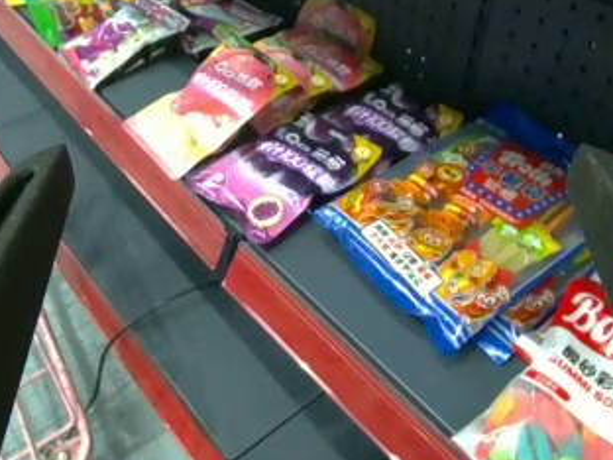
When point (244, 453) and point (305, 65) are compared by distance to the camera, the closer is point (305, 65).
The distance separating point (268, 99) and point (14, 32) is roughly 417 mm.
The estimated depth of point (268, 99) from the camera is 646 mm.
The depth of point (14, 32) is 831 mm.
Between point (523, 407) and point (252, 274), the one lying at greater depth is point (252, 274).
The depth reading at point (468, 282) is 494 mm.
